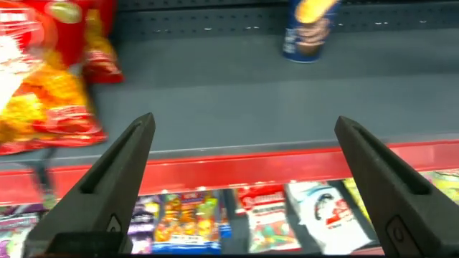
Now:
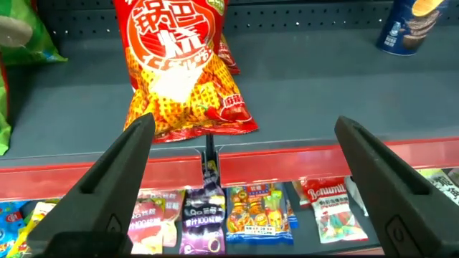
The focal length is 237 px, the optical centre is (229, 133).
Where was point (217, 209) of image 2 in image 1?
[151, 217]
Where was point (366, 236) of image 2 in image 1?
[299, 246]
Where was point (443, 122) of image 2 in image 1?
[301, 134]
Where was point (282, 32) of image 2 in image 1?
[193, 38]
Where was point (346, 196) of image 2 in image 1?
[282, 204]
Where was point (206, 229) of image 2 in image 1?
[134, 238]
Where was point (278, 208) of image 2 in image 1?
[211, 216]
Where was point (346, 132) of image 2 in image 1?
on the gripper
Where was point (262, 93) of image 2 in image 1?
[133, 102]
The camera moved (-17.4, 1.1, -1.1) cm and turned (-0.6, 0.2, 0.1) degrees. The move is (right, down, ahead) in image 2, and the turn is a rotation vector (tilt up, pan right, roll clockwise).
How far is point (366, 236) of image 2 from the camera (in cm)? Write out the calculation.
Same point in image 1: (299, 246)
Lens distortion: small
Corrected for the turn = (299, 246) rotated by (0.6, -0.2, -0.1) degrees = (298, 243)
Parallax in x = 298 − 366 = -68 px
Pixels from centre = 298 − 229 = 69 px
Depth = (focal length × move right − pixels from centre × move ahead) ÷ parallax = (237 × (-17.4) − 69 × (-1.1)) ÷ (-68) = (-4123.8 − (-75.9)) ÷ (-68) = -4047.9 ÷ (-68) = 59.5 cm
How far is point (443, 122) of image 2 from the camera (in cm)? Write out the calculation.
Same point in image 1: (301, 134)
Lens distortion: small
Corrected for the turn = (301, 134) rotated by (0.6, -0.2, -0.1) degrees = (300, 131)
Parallax in x = 300 − 443 = -143 px
Pixels from centre = 300 − 229 = 71 px
Depth = (focal length × move right − pixels from centre × move ahead) ÷ parallax = (237 × (-17.4) − 71 × (-1.1)) ÷ (-143) = (-4123.8 − (-78.1)) ÷ (-143) = -4045.7 ÷ (-143) = 28.3 cm
